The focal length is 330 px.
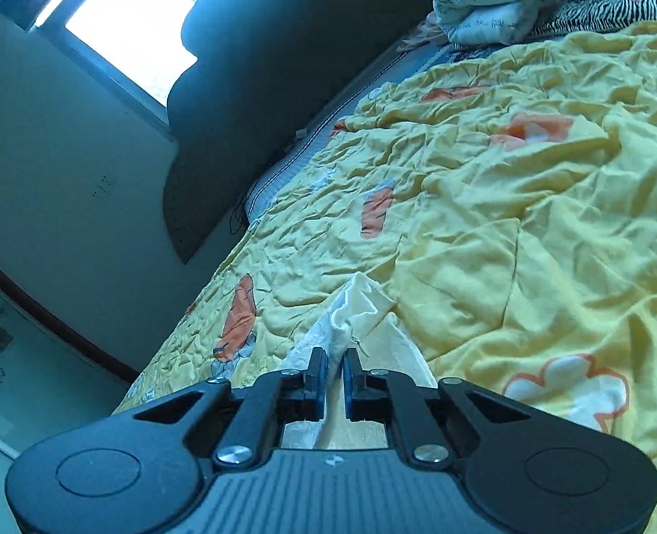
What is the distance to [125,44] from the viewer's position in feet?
3.478

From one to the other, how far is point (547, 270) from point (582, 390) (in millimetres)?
74

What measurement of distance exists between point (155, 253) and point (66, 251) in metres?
0.492

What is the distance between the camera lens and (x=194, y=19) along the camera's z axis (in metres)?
1.034

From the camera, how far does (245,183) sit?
1361mm

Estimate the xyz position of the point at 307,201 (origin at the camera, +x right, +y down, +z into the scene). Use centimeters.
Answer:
(-3.6, -11.2, 56.3)

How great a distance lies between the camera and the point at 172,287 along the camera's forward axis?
146.8 centimetres

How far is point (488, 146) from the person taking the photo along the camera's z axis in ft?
0.924

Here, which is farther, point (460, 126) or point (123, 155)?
point (123, 155)

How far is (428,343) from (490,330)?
4.3 centimetres

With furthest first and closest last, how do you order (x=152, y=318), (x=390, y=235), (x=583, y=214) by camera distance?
(x=152, y=318) > (x=390, y=235) > (x=583, y=214)

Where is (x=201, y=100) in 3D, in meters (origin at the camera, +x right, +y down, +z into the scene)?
(-0.521, -0.684, 1.187)

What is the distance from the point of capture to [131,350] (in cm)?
152.0

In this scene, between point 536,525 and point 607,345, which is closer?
point 536,525

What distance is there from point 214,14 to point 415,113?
3.897 feet

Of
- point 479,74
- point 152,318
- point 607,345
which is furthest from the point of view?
point 152,318

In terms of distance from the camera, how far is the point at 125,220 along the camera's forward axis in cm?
130.4

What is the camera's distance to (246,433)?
0.203ft

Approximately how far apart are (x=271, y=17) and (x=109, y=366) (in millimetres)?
1871

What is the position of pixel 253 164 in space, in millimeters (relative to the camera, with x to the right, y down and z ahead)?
(-313, -431, 1343)

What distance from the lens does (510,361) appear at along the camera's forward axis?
0.154 meters

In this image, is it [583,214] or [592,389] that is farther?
[583,214]

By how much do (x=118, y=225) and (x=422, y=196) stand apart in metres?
1.441
